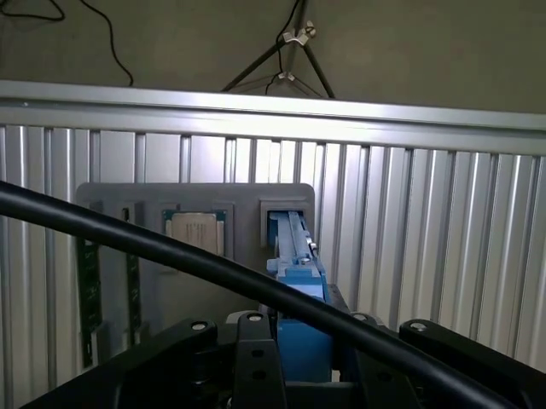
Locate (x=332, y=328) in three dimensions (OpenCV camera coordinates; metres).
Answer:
(0.015, 0.030, 0.085)

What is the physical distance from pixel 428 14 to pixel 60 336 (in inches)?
54.08

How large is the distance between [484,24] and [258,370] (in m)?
1.482

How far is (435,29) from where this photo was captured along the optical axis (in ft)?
3.792

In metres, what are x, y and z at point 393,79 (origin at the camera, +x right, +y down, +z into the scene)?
(0.419, -0.446, 1.157)

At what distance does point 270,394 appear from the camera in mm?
71

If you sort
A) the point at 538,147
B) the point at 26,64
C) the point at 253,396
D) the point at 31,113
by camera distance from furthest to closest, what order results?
the point at 26,64
the point at 538,147
the point at 31,113
the point at 253,396

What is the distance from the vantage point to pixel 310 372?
11.6cm

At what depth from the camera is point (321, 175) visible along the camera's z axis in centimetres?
30.1

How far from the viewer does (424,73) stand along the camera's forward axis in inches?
45.70

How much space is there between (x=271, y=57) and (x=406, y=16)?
511mm

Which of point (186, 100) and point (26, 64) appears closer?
point (186, 100)

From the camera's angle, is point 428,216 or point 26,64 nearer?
point 428,216

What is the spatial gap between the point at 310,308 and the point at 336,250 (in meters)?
0.228

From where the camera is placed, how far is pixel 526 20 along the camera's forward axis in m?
1.170

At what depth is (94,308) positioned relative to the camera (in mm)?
283

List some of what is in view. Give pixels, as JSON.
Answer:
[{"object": "black cable", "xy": [170, 246]}, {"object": "blue carrier", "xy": [301, 287]}]

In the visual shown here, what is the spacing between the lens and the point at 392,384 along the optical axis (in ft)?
0.244
